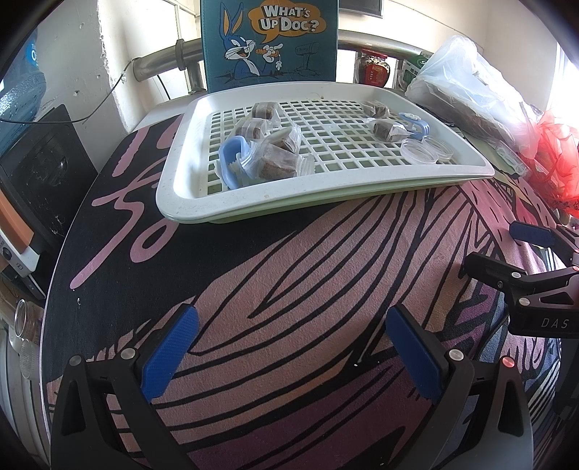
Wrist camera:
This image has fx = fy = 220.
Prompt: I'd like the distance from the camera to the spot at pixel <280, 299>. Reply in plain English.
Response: From the viewpoint of this photo, the spot at pixel <280, 299> is 4.7 inches away.

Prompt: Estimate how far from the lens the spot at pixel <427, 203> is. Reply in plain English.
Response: Seen from the camera, the spot at pixel <427, 203> lies at a depth of 6.5 inches.

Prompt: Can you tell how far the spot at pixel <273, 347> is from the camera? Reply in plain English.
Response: Looking through the camera, the spot at pixel <273, 347> is about 4.1 inches away.

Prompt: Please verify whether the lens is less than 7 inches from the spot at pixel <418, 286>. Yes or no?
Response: yes

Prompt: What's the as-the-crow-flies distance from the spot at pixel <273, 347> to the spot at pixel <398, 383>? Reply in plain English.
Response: The real-world distance between the spot at pixel <273, 347> and the spot at pixel <398, 383> is approximately 2.7 inches.

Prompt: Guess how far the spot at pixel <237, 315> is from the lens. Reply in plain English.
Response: The depth of the spot at pixel <237, 315> is 4.4 inches.

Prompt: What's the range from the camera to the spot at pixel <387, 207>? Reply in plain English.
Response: The spot at pixel <387, 207> has a depth from the camera of 6.3 inches.

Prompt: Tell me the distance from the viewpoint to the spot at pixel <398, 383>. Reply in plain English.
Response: From the look of it, the spot at pixel <398, 383> is 3.5 inches from the camera.

